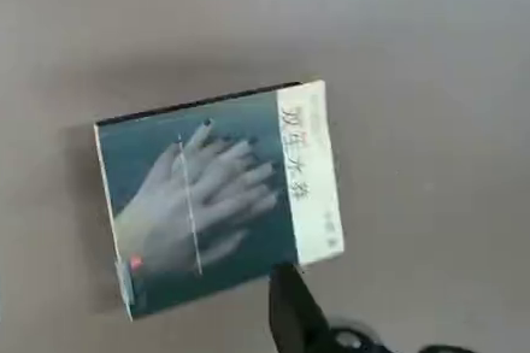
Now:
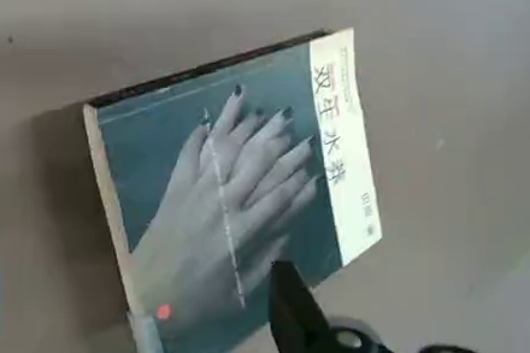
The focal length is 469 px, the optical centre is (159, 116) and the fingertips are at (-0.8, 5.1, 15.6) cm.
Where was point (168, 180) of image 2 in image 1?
[145, 177]
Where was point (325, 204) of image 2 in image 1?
[285, 214]
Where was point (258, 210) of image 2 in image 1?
[219, 208]
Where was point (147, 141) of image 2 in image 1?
[132, 150]
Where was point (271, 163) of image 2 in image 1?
[234, 176]
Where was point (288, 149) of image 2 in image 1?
[250, 168]
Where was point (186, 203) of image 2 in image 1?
[158, 194]
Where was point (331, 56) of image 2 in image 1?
[301, 101]
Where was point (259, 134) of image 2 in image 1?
[225, 154]
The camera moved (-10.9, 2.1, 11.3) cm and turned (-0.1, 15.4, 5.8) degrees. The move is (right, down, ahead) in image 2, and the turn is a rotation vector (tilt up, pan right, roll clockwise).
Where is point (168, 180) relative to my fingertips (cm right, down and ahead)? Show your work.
Match in image 1: (145, 177)
Lens distortion: small
With the camera's turn undone = (145, 177) rotated by (0.1, -15.4, -5.8) degrees = (22, 187)
Parallax in x = 22 - 168 = -146 px
Pixels from centre = 22 - 159 = -137 px
Depth = (focal length × move right - pixels from centre × move ahead) / parallax = (469 × (-10.9) - (-137) × 11.3) / (-146) = (-5112.1 - (-1548.1)) / (-146) = -3564 / (-146) = 24.4 cm
Right of the camera = (x - centre x) × depth / focal length = (168 - 159) × 24.4 / 469 = 0.5 cm
Down from the camera = (y - centre y) × depth / focal length = (180 - 116) × 24.4 / 469 = 3.3 cm
From the fingertips = (right, down, depth) - fingertips = (0.5, 3.3, 24.4) - (-0.8, 5.1, 15.6) = (1.3, -1.8, 8.8) cm
Between the fingers? no
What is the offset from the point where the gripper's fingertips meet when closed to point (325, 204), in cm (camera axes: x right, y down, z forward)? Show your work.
Match in image 1: (285, 214)
Lens distortion: small
With the camera's turn undone = (285, 214) rotated by (0.1, -15.4, -5.8) degrees = (165, 203)
Parallax in x = 165 - 325 = -160 px
Pixels from centre = 165 - 159 = 6 px
Depth = (focal length × move right - pixels from centre × move ahead) / parallax = (469 × (-10.9) - 6 × 11.3) / (-160) = (-5112.1 - 67.8) / (-160) = -5179.9 / (-160) = 32.4 cm
Right of the camera = (x - centre x) × depth / focal length = (325 - 159) × 32.4 / 469 = 11.5 cm
Down from the camera = (y - centre y) × depth / focal length = (204 - 116) × 32.4 / 469 = 6.1 cm
From the fingertips = (right, down, depth) - fingertips = (11.5, 6.1, 32.4) - (-0.8, 5.1, 15.6) = (12.3, 1.0, 16.8) cm
Between the fingers? no
